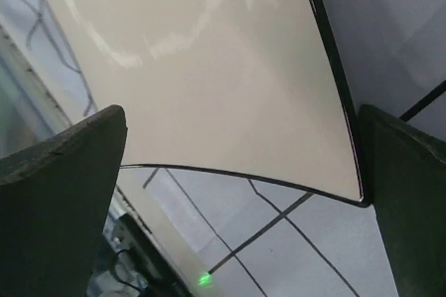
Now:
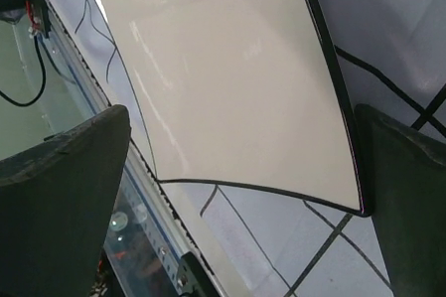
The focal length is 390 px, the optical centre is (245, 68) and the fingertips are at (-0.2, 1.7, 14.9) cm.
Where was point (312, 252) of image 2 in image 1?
[256, 228]
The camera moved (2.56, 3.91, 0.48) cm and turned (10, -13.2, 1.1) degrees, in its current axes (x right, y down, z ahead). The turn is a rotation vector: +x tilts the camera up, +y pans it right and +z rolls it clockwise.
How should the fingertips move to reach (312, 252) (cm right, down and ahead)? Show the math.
Same point in image 1: (256, 228)
Lens distortion: small
Corrected for the turn = (256, 228) rotated by (-10, 13.2, -1.1) degrees = (358, 322)
Shift in y = 322 − 252 = 70 px
Pixels from centre = 322 − 68 = 254 px
Depth = (focal length × move down − pixels from centre × move ahead) ÷ shift = (390 × 3.91 − 254 × 0.48) ÷ 70 = (1524.9 − 121.92) ÷ 70 = 1402.98 ÷ 70 = 20.0 cm
Right of the camera = (x − centre x) × depth ÷ focal length = (312 − 245) × 20.0 ÷ 390 = 3.4 cm
Down from the camera = (y − centre y) × depth ÷ focal length = (252 − 68) × 20.0 ÷ 390 = 9.4 cm
Offset = (right, down, depth) − fingertips = (3.4, 9.4, 20.0) − (-0.2, 1.7, 14.9) = (3.6, 7.7, 5.1) cm
Between the fingers? no
